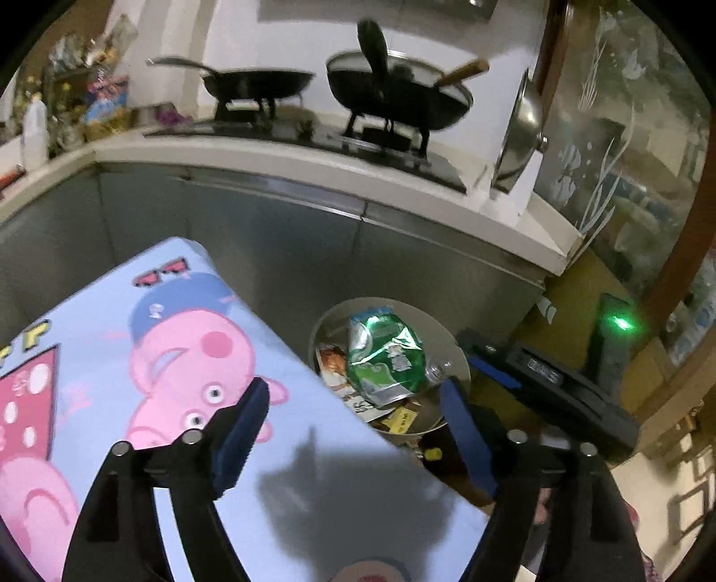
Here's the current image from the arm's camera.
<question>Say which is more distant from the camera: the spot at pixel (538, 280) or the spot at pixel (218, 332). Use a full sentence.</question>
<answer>Comparing the spot at pixel (538, 280) with the spot at pixel (218, 332), the object at greater depth is the spot at pixel (538, 280).</answer>
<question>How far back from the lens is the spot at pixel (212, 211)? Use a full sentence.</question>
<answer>Looking through the camera, the spot at pixel (212, 211) is about 47.2 cm away.</answer>
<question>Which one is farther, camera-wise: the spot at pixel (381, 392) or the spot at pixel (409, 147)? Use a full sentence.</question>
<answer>Of the spot at pixel (381, 392) and the spot at pixel (409, 147), the one with the larger depth is the spot at pixel (409, 147).</answer>
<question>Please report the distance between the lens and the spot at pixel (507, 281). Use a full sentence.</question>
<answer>The spot at pixel (507, 281) sits 44.0 cm from the camera.</answer>
